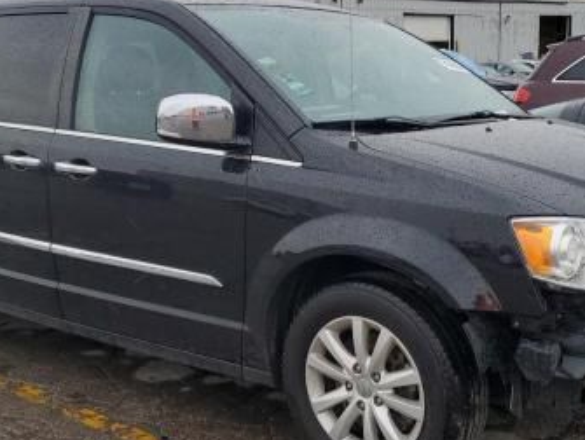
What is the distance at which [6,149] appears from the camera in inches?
167

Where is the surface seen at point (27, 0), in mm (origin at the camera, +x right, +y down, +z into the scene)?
(-1277, -1055, 4405)

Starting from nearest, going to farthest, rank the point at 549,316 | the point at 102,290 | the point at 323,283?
the point at 549,316, the point at 323,283, the point at 102,290

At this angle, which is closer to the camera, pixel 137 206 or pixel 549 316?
pixel 549 316

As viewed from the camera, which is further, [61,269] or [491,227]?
[61,269]

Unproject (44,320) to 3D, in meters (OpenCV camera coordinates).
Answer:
(-1.17, 0.48, 4.32)

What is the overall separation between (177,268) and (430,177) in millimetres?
1161

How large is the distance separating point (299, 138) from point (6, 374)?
2178mm

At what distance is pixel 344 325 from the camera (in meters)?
3.16

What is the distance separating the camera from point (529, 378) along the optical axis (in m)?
2.78

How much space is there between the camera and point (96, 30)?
4025 millimetres

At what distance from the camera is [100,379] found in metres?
4.42

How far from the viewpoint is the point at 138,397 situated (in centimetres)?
418

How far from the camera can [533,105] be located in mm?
7784

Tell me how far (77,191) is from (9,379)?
1139 mm

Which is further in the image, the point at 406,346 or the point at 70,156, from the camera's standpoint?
the point at 70,156

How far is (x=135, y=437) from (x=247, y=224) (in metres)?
1.05

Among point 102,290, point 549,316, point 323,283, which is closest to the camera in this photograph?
point 549,316

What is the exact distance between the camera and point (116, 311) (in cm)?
391

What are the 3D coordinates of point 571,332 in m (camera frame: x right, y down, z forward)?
(0.87, 0.35, 2.80)

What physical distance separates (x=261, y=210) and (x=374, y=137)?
496mm

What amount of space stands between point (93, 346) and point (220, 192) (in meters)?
1.87

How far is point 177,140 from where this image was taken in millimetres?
3556
